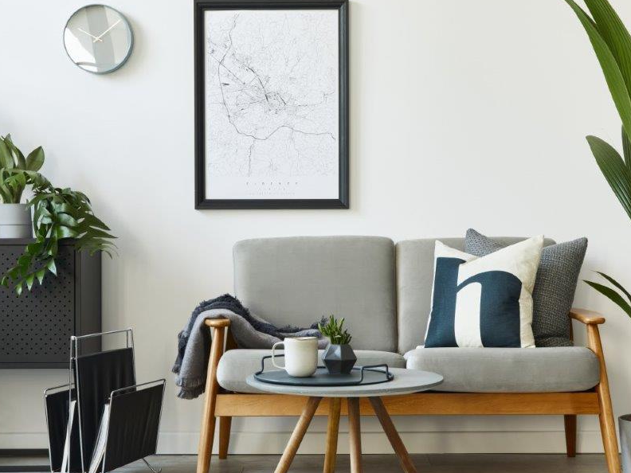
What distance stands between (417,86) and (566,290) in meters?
1.07

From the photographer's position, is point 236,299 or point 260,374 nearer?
point 260,374

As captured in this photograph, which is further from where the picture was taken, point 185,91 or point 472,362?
point 185,91

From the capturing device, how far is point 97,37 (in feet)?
11.6

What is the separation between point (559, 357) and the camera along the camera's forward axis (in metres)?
2.75

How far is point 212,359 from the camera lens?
2816 millimetres

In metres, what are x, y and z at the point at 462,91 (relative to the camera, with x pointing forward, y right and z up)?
(3.52, 0.63, 0.61)

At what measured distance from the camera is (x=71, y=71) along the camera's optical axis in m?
3.58

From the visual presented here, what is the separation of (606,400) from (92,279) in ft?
6.65

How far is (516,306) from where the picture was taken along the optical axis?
299cm

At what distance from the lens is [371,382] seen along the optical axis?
225cm

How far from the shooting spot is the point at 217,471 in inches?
124

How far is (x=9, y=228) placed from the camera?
331 centimetres

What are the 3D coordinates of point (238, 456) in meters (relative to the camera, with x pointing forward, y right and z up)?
(3.42, -0.32, -0.91)

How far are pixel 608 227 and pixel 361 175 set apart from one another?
107 cm

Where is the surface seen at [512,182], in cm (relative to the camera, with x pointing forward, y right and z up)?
(350, 84, 23)

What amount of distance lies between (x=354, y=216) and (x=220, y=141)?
66cm

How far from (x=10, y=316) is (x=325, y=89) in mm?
1562

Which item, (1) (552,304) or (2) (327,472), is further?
(1) (552,304)

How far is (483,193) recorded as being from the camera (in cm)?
351

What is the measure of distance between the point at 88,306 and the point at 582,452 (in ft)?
6.95
